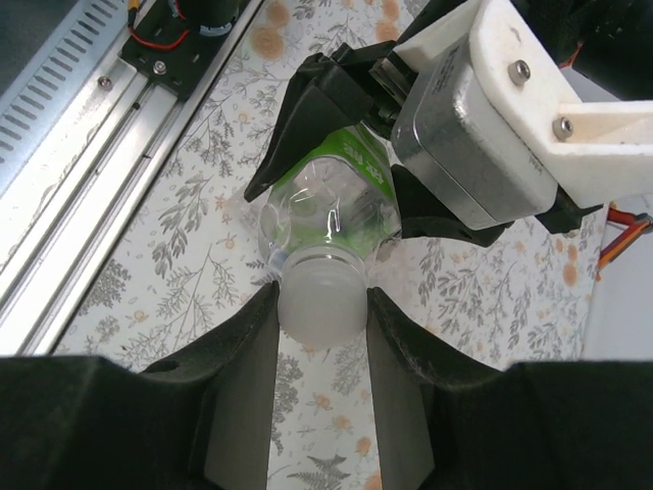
Which of the two, the spot at (389, 109) or the metal rail near (91, 133), is further from the camera? the metal rail near (91, 133)
Which of the two, the spot at (210, 62) or the whitish bottle cap near (321, 297), is further from the camera? the spot at (210, 62)
Which of the two, the spot at (564, 329) or the spot at (293, 215), is further from the camera? the spot at (564, 329)
Which of the two, the spot at (76, 165) or the spot at (206, 357), is further from the camera? the spot at (76, 165)
Looking at this photo, what's the depth of the spot at (111, 82)? 371mm
The spot at (389, 109) to the metal rail near (91, 133), how far? 309mm
The spot at (293, 215) is how far from the whitish bottle cap near (321, 297)? 51mm
